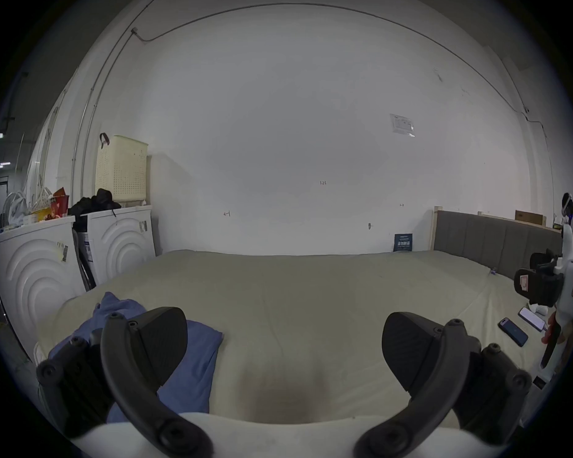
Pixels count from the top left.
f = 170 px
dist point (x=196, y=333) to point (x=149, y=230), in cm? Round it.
About 105 centimeters apart.
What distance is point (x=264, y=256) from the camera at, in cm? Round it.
The camera is 110 centimeters from point (x=264, y=256).
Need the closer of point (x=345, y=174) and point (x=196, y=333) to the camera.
Point (x=196, y=333) is nearer.
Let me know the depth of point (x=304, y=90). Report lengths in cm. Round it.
Approximately 99 centimeters.
